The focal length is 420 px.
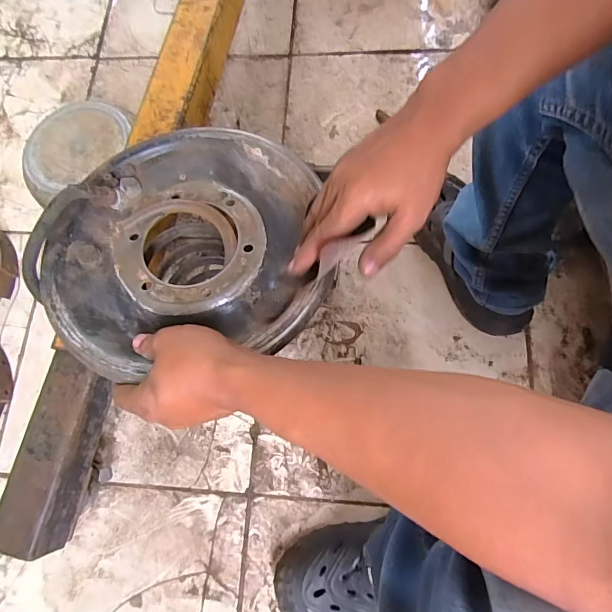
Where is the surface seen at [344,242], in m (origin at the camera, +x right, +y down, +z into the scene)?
(0.029, -0.048, 0.310)

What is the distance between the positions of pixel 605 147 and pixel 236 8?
2.057 ft

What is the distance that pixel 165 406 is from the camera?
298mm

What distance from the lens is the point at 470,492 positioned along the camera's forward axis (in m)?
0.178

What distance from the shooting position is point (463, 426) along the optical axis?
7.66 inches

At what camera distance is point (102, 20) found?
860 millimetres

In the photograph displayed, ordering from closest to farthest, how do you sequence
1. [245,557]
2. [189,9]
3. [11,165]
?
[245,557]
[189,9]
[11,165]

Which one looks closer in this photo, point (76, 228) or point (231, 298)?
point (231, 298)

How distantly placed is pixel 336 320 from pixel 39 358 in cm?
48.6

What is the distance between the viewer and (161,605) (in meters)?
0.563

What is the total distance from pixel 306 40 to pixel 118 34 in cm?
38.8

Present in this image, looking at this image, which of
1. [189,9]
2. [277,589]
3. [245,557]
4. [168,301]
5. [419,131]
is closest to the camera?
[419,131]

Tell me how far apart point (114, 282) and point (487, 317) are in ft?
1.594

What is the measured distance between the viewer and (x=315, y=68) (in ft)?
2.645

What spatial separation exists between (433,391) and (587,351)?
1.751 feet

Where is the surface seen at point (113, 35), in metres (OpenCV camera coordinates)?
(-0.394, -0.555, 0.852)

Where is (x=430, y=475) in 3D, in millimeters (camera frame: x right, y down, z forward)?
(56, 77, 188)

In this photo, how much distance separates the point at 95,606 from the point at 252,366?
0.540 meters

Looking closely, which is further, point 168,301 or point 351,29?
point 351,29

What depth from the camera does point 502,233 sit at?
19.08 inches

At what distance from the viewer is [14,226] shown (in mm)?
737

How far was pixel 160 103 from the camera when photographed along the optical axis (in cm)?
59.6

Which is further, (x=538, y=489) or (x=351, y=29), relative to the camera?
(x=351, y=29)
